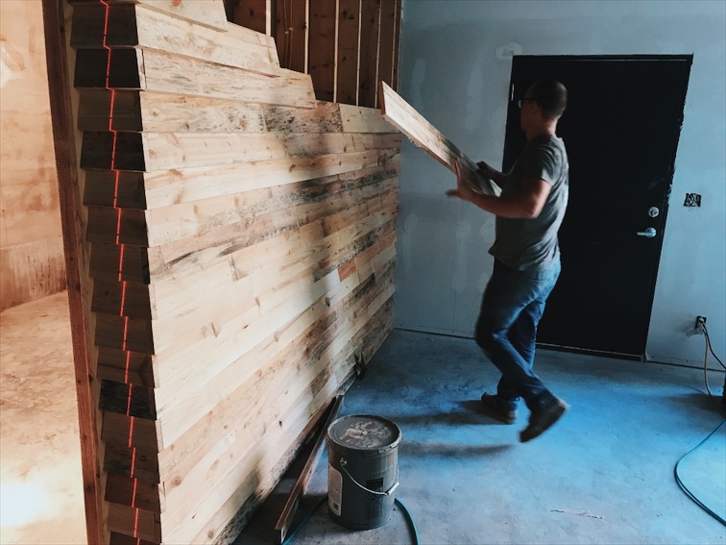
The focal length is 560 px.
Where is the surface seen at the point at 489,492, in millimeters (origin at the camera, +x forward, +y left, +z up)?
(2582, -580, -1011)

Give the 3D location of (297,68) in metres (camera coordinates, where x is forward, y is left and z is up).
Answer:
(2.93, 0.34, 1.06)

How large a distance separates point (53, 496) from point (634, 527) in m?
2.52

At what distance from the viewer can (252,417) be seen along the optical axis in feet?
7.40

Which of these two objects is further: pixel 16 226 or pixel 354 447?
pixel 16 226

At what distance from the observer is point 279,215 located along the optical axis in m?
2.36

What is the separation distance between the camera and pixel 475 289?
174 inches

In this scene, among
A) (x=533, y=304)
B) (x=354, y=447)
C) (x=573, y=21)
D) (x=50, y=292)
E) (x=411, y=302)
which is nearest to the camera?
(x=354, y=447)

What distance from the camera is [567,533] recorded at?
2.32 m

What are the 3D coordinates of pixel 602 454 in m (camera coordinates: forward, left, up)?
(2.92, -1.24, -0.94)

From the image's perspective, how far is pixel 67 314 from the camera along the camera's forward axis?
4836mm

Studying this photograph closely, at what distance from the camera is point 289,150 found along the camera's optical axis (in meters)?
2.39

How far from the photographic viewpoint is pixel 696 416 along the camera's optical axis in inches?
132

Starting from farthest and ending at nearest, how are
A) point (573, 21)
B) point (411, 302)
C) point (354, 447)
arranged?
point (411, 302)
point (573, 21)
point (354, 447)

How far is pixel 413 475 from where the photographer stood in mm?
2697

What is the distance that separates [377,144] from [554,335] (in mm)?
2014

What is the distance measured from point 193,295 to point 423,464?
1.57 m

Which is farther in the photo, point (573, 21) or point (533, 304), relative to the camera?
point (573, 21)

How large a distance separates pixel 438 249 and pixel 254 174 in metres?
2.53

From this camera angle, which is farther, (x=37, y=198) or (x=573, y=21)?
(x=37, y=198)

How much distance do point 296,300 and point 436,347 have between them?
1.98 metres

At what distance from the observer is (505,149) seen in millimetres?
4133

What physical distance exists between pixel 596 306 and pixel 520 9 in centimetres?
219
